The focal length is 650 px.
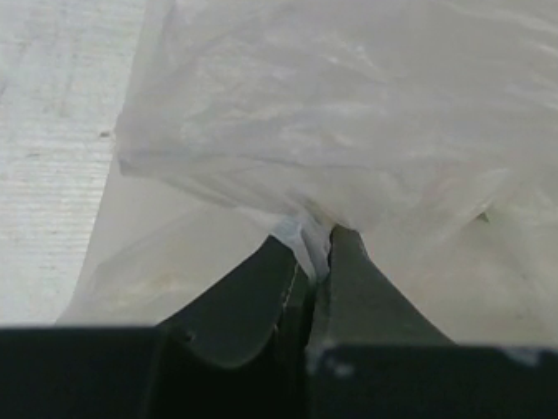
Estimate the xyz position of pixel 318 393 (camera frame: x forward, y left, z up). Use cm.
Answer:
(3.3, -0.2, -0.9)

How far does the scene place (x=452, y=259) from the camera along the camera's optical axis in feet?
0.95

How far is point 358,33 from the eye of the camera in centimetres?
24.7

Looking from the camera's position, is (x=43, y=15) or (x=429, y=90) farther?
(x=43, y=15)

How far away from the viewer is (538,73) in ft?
0.84

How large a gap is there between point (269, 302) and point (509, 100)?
20.0cm

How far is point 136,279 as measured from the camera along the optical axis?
0.951ft

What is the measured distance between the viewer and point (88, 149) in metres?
0.29

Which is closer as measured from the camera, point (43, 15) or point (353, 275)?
point (353, 275)

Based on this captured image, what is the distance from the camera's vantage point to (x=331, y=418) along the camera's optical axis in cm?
3.2

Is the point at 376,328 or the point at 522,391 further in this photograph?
the point at 376,328

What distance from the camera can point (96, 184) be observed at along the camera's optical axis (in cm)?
29.4

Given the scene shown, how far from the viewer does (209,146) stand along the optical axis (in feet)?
0.75

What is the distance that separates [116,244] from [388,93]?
13.4cm

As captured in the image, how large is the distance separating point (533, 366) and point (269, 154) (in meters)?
0.20

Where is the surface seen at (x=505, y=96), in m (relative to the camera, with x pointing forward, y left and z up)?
(0.256, -0.093, 0.046)

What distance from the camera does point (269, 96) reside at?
9.18 inches

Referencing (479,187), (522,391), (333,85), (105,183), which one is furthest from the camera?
(105,183)

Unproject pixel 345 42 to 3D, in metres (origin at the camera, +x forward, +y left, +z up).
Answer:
(0.245, -0.025, 0.064)

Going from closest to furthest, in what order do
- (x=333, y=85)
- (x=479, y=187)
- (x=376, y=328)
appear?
(x=376, y=328), (x=333, y=85), (x=479, y=187)

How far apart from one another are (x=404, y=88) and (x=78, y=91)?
0.481ft

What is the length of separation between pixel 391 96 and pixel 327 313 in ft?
0.57

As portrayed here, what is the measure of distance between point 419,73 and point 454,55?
0.058 ft
